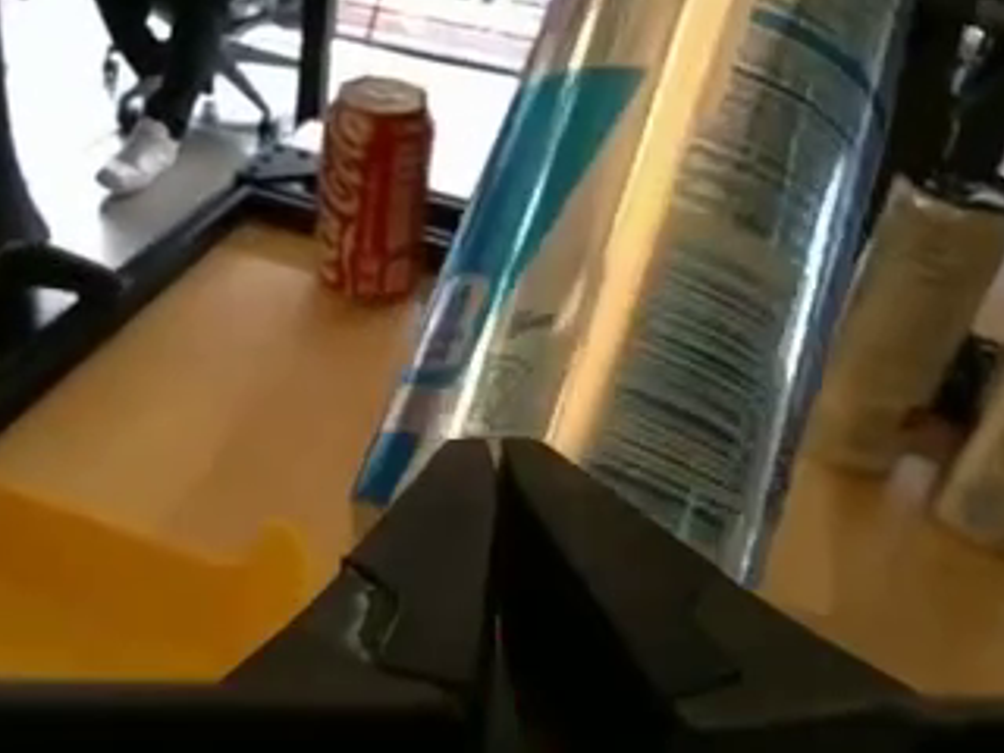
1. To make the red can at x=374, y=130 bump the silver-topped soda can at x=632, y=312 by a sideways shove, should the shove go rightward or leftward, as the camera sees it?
rightward
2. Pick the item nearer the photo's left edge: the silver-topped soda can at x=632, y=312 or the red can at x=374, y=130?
the red can
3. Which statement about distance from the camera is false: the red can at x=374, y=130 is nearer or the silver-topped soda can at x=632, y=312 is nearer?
the red can is nearer
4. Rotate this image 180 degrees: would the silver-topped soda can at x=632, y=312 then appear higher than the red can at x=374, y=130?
yes
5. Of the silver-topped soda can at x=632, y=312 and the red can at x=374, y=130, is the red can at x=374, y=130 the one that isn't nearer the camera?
yes
